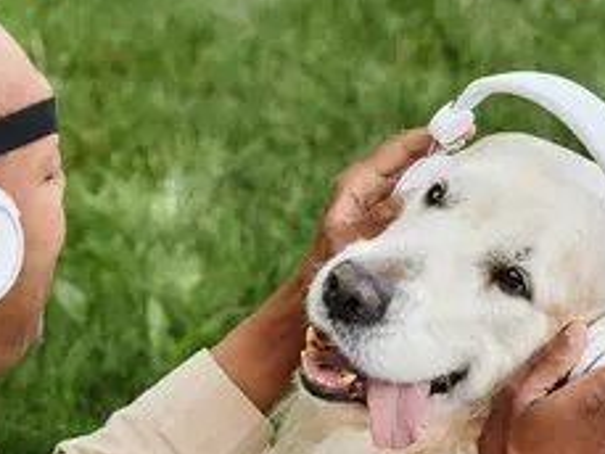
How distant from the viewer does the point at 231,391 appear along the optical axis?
3.26 m

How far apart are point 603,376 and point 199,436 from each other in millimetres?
725

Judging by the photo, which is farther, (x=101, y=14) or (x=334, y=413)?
(x=101, y=14)

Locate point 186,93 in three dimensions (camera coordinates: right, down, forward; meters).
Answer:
(-0.32, -0.37, 5.89)

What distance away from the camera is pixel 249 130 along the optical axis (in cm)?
568

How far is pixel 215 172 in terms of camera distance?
5460 millimetres

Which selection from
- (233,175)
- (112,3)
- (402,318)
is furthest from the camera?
(112,3)

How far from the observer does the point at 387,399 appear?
292 cm

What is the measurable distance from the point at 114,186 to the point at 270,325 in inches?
85.3

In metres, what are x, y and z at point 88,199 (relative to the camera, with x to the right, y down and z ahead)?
(-0.53, -0.07, 5.34)

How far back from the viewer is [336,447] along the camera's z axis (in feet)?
10.6

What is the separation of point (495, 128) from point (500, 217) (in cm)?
248

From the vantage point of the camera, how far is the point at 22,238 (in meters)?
2.56

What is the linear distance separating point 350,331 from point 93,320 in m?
2.01

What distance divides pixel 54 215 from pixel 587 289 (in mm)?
732

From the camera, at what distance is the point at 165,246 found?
510 cm

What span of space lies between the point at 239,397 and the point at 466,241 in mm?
529

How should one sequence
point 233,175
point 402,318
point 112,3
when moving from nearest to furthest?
point 402,318 → point 233,175 → point 112,3

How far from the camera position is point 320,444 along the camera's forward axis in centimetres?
328

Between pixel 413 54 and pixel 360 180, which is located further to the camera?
pixel 413 54

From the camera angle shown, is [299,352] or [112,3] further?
[112,3]

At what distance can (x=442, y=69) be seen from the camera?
596 cm

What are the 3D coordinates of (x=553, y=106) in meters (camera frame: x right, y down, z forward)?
(0.31, -0.15, 2.70)
